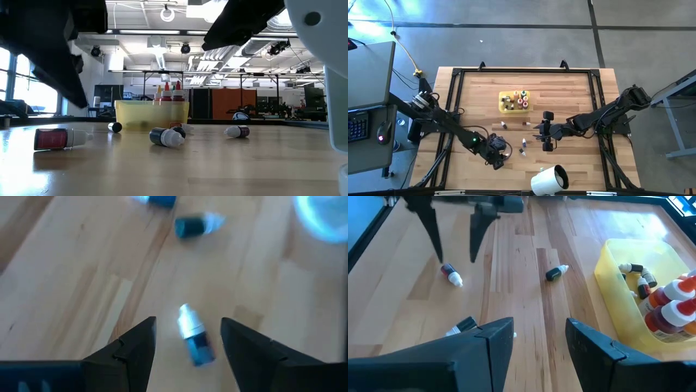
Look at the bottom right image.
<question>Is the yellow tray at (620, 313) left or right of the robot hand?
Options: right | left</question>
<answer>right</answer>
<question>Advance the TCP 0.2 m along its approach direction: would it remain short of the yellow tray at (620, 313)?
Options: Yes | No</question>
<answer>No</answer>
